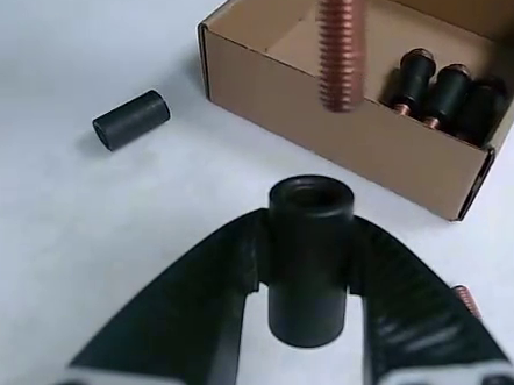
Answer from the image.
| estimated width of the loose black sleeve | 1.8 cm |
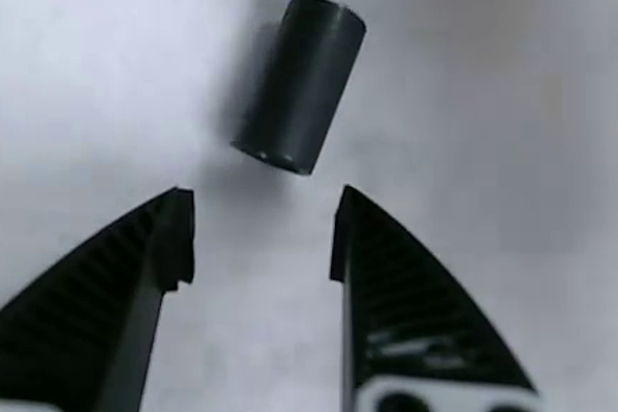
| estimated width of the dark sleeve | 1.9 cm |
